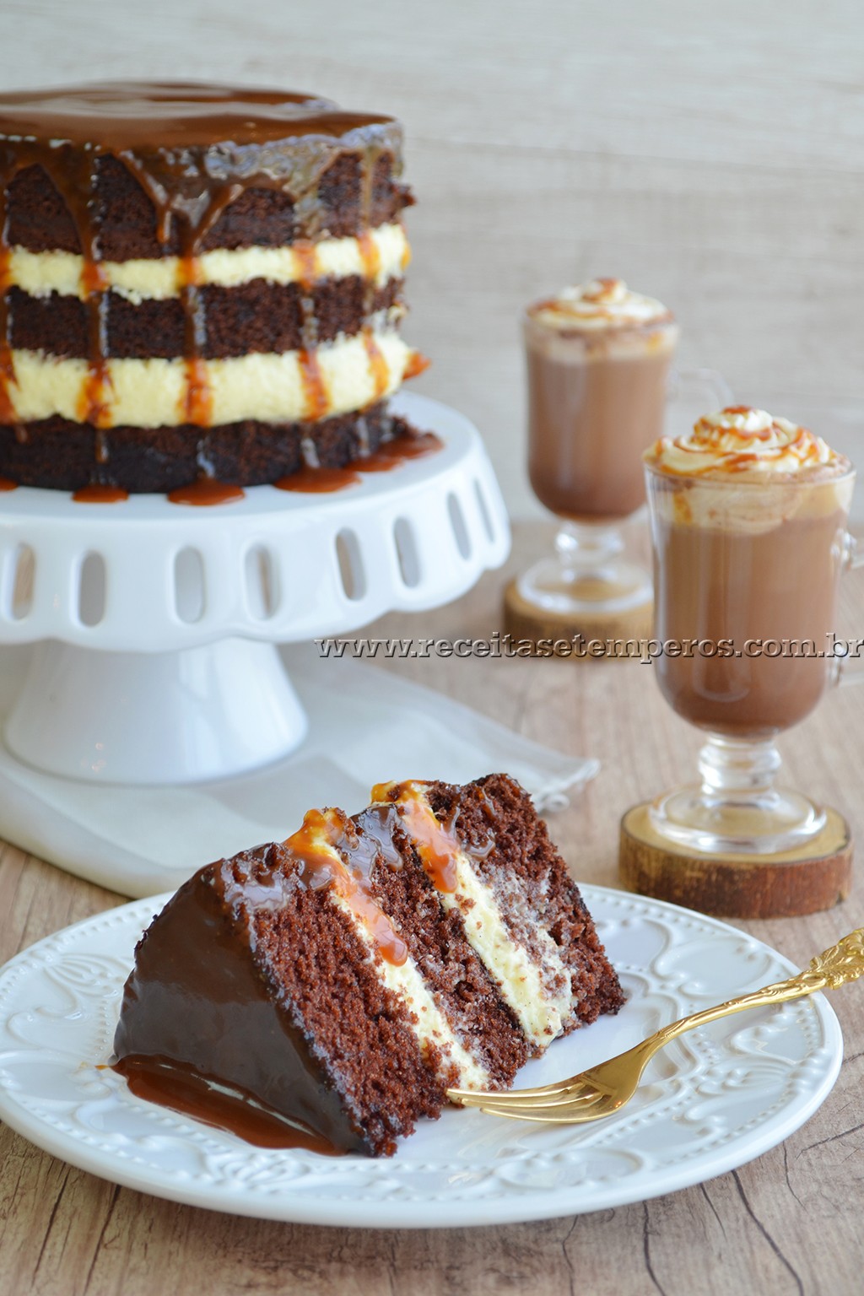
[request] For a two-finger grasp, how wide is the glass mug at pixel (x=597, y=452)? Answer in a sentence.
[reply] The glass mug at pixel (x=597, y=452) is roughly 3.8 in across.
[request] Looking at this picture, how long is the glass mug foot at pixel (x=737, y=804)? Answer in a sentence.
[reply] Measured end to end, the glass mug foot at pixel (x=737, y=804) is approximately 2.4 in.
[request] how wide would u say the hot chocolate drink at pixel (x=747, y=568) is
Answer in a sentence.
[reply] The estimated width of the hot chocolate drink at pixel (x=747, y=568) is 2.5 in.
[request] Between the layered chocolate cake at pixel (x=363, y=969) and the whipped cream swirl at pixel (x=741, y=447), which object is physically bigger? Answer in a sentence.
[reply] Size-wise, of the whipped cream swirl at pixel (x=741, y=447) and the layered chocolate cake at pixel (x=363, y=969), the bigger one is the layered chocolate cake.
